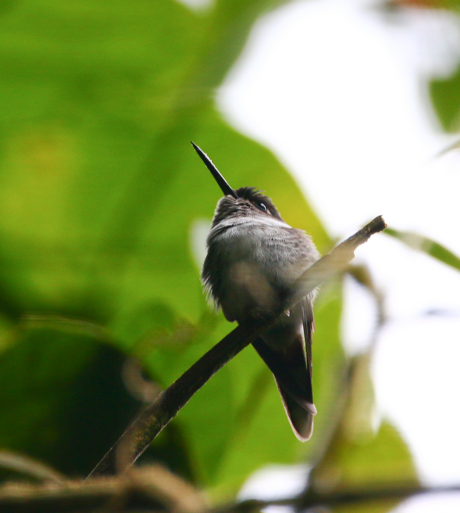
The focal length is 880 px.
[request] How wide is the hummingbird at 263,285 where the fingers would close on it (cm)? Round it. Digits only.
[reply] 3
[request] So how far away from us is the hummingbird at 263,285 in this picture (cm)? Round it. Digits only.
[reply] 25
